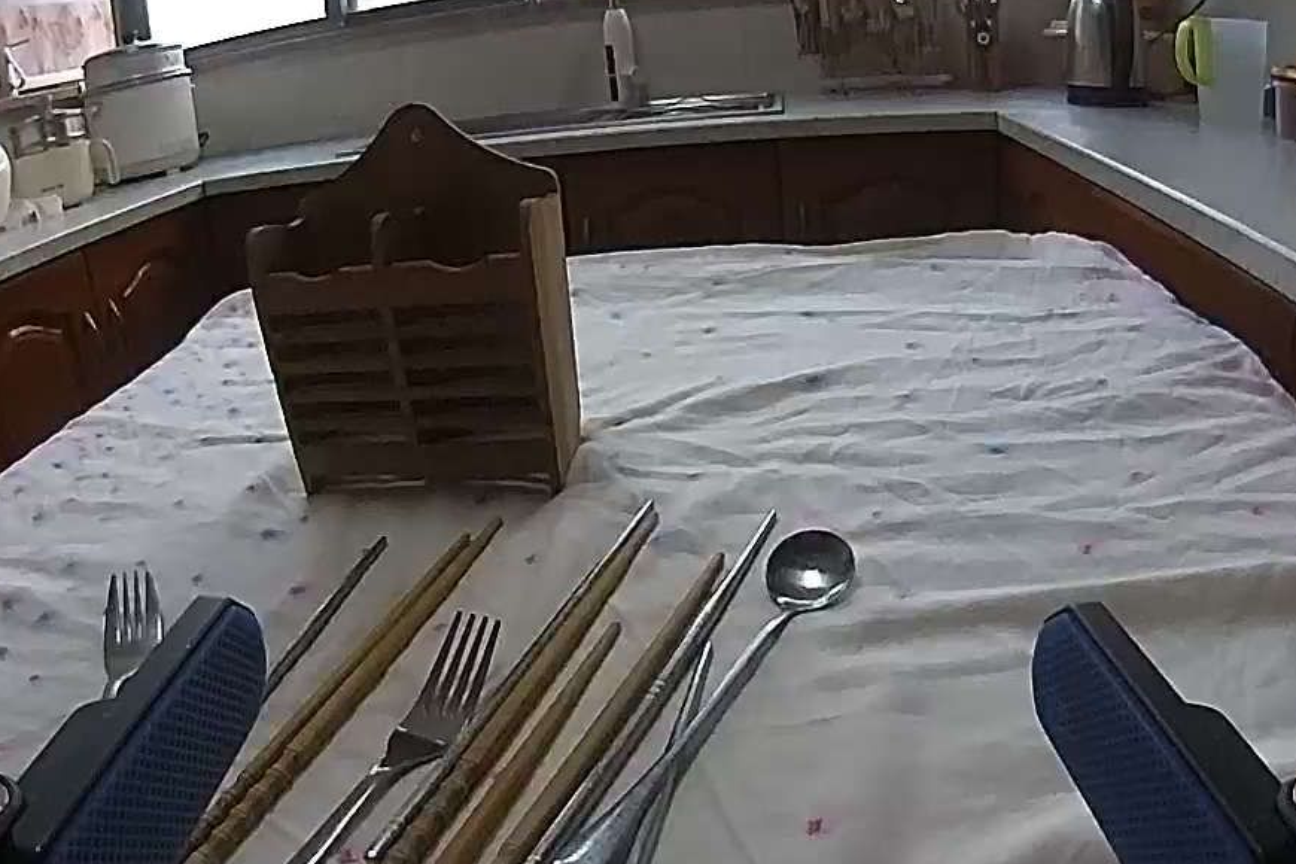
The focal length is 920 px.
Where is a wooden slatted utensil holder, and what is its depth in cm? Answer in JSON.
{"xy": [416, 286], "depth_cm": 41.5}
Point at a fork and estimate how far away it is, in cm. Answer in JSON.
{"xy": [449, 696], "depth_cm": 29.5}
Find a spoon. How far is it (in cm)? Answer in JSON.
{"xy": [814, 568], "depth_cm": 34.4}
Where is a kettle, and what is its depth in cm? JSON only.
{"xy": [1103, 24], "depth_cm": 132.4}
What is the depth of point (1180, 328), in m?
0.53
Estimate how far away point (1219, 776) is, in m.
0.06
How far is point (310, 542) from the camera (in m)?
0.41
